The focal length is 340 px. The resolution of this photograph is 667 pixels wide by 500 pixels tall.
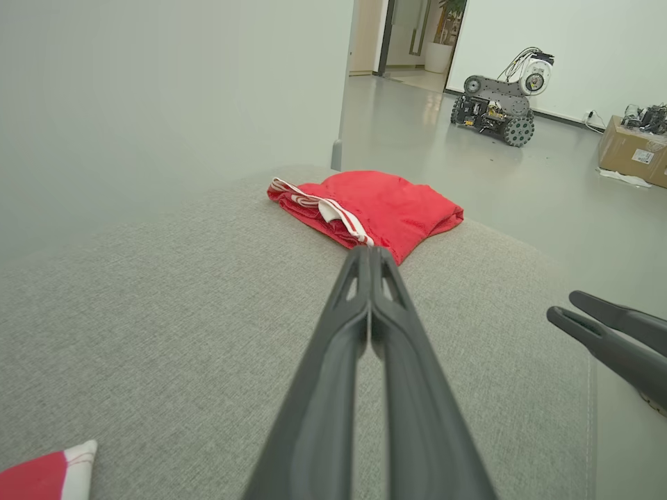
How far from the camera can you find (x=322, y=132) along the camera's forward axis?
1.03m

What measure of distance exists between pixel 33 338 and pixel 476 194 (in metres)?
1.54

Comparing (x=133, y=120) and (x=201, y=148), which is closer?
(x=133, y=120)

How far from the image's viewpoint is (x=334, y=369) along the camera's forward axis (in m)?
0.07

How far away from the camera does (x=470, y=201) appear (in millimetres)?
1417

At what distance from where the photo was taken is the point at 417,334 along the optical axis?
0.07m

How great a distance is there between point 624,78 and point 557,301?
10.304 feet

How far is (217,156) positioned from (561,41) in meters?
3.10

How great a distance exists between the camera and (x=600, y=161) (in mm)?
1920

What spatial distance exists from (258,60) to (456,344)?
0.73 metres

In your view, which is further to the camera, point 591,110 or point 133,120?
point 591,110

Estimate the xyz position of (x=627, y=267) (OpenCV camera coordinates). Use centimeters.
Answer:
(104.7, 6.2, 110.9)

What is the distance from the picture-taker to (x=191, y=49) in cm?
62.3

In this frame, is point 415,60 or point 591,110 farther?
point 415,60

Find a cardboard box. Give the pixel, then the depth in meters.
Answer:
(649, 156), 1.734 meters

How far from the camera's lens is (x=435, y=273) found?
34.8 centimetres

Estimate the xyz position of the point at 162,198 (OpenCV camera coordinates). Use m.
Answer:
(-0.348, -0.105, 0.708)

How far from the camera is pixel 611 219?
1399 millimetres
